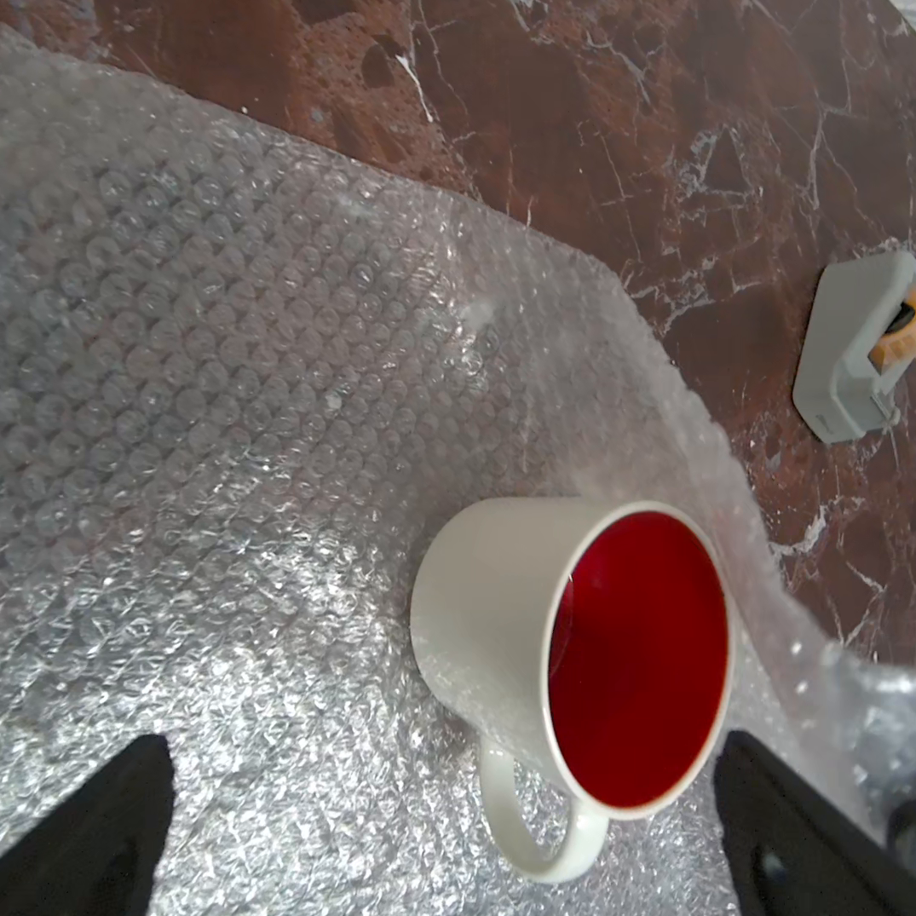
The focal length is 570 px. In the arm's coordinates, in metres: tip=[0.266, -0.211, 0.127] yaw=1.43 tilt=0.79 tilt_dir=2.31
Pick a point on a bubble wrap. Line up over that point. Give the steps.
Bubble wrap: at (232, 352)
Where the gripper would land: (253, 633)
Error right in the picture: about -0.011 m
Error up in the picture: about 0.088 m
Picture right, in the arm's axes = (cos(yaw), sin(yaw)) = (cos(1.43), sin(1.43)) = (0.140, 0.990)
Picture up, in the arm's axes = (-sin(yaw), cos(yaw)) = (-0.990, 0.140)
Move = error right * picture right + error up * picture up = -0.011 * (0.140, 0.990) + 0.088 * (-0.990, 0.140) = (-0.089, 0.001) m
Target = tip + move = (0.266, -0.211) + (-0.089, 0.001) = (0.177, -0.210) m
Distance to move = sqrt((-0.089)^2 + 0.001^2) = 0.089 m
Lined up before moving (within 0.02 m)? 0.089 >= 0.02, so no
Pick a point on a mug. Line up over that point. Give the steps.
Mug: at (573, 640)
Where the gripper would land: (253, 633)
Error right in the picture: about 0.122 m
Error up in the picture: about -0.012 m
Picture right, in the arm's axes = (cos(yaw), sin(yaw)) = (cos(1.43), sin(1.43)) = (0.140, 0.990)
Picture up, in the arm's axes = (-sin(yaw), cos(yaw)) = (-0.990, 0.140)
Move = error right * picture right + error up * picture up = 0.122 * (0.140, 0.990) + (-0.012) * (-0.990, 0.140) = (0.029, 0.119) m
Target = tip + move = (0.266, -0.211) + (0.029, 0.119) = (0.295, -0.092) m
Distance to move = sqrt(0.029^2 + 0.119^2) = 0.122 m
Lined up before moving (within 0.02 m)? 0.122 >= 0.02, so no
